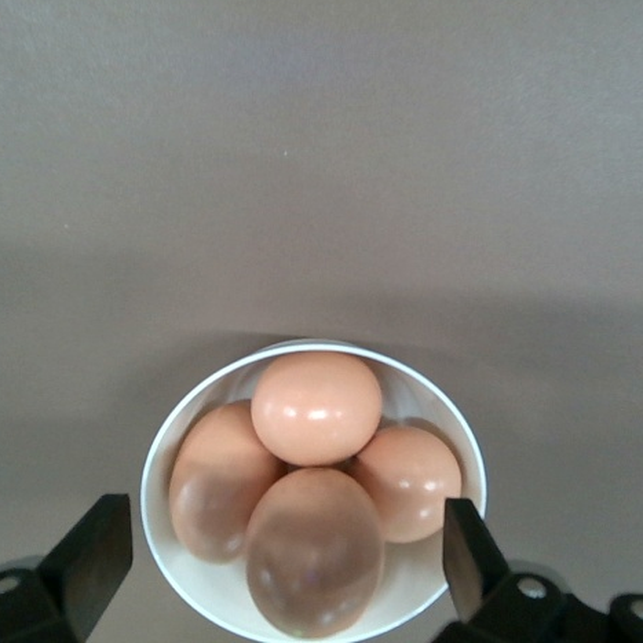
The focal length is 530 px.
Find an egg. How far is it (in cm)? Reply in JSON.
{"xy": [315, 545], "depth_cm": 15.6}
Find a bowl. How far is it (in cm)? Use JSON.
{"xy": [215, 591], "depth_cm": 19.5}
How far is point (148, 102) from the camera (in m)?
0.191
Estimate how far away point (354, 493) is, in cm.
16.9
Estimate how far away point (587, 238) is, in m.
0.210
